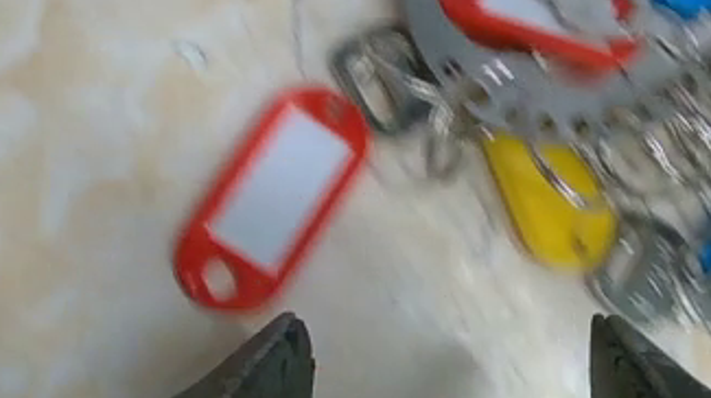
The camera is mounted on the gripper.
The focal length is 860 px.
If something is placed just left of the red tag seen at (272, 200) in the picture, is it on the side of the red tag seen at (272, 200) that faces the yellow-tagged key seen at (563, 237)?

no

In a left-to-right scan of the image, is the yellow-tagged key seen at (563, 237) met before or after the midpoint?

after

